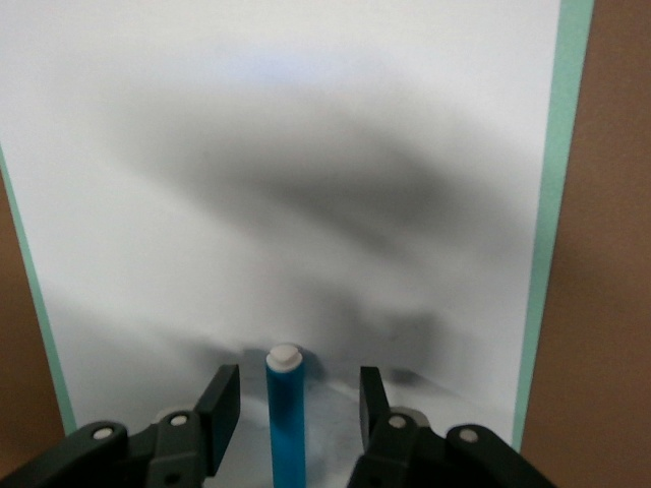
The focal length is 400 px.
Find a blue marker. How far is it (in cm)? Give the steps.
Location: (286, 370)
Edges: (269, 416), (303, 416)
Apparent size = 303 − 269 = 34 px
Physical size ≈ 1.4 cm
Distance = focal length × physical size / apparent size = 400 × 1.4 / 34 = 16.5 cm
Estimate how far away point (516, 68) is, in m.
0.134
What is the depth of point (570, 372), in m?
0.164
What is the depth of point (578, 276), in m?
0.152
